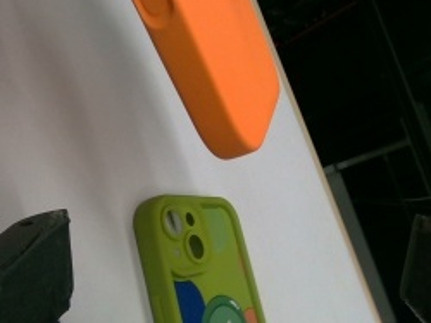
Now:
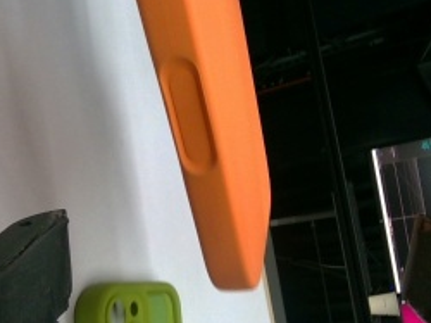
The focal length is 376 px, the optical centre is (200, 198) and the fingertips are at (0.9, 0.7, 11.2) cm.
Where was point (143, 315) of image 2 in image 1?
[201, 225]
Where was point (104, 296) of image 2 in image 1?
[157, 205]
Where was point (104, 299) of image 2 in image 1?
[157, 207]
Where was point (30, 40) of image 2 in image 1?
out of view
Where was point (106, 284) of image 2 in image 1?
[157, 196]
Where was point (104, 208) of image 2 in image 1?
[135, 143]
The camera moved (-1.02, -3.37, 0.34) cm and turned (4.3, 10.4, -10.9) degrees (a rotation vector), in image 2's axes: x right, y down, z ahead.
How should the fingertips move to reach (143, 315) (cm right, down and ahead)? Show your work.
Match in image 1: (201, 225)
Lens distortion: small
With the camera's turn undone = (201, 225) rotated by (-4.3, -10.4, 10.9) degrees = (124, 247)
Parallax in y = 247 − 315 = -68 px
Pixels from centre = 247 − 198 = 49 px
Depth = (focal length × move down − pixels from centre × move ahead) / parallax = (376 × (-3.37) − 49 × 0.34) / (-68) = (-1267.12 − 16.66) / (-68) = -1283.78 / (-68) = 18.9 cm
Right of the camera = (x − centre x) × depth / focal length = (143 − 200) × 18.9 / 376 = -2.9 cm
Down from the camera = (y − centre y) × depth / focal length = (315 − 198) × 18.9 / 376 = 5.9 cm
Offset = (right, down, depth) − fingertips = (-2.9, 5.9, 18.9) − (0.9, 0.7, 11.2) = (-3.8, 5.2, 7.7) cm
Between the fingers? no
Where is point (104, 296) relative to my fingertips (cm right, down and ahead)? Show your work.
Match in image 1: (157, 205)
Lens distortion: small
With the camera's turn undone = (157, 205) rotated by (-4.3, -10.4, 10.9) degrees = (82, 219)
Parallax in y = 219 − 296 = -77 px
Pixels from centre = 219 − 198 = 21 px
Depth = (focal length × move down − pixels from centre × move ahead) / parallax = (376 × (-3.37) − 21 × 0.34) / (-77) = (-1267.12 − 7.14) / (-77) = -1274.26 / (-77) = 16.5 cm
Right of the camera = (x − centre x) × depth / focal length = (104 − 200) × 16.5 / 376 = -4.2 cm
Down from the camera = (y − centre y) × depth / focal length = (296 − 198) × 16.5 / 376 = 4.3 cm
Offset = (right, down, depth) − fingertips = (-4.2, 4.3, 16.5) − (0.9, 0.7, 11.2) = (-5.1, 3.6, 5.3) cm
Between the fingers? no
